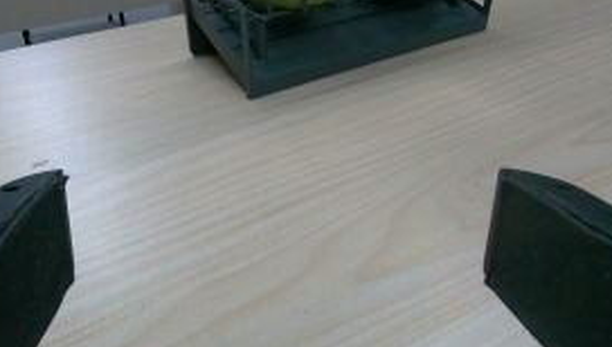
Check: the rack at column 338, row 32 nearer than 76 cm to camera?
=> Yes
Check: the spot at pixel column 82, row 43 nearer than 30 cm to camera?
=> No
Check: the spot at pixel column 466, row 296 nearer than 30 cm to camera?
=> Yes
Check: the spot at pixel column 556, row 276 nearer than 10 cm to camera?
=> Yes
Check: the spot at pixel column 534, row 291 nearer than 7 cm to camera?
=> No
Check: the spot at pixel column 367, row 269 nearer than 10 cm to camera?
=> No
